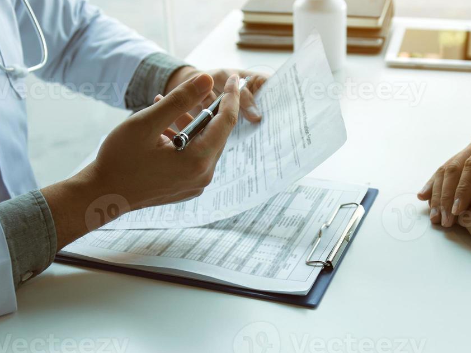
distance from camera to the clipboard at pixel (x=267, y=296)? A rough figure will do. It's roughly 835mm from the lens.
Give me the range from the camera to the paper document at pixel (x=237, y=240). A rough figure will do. Somewhere near 897mm.
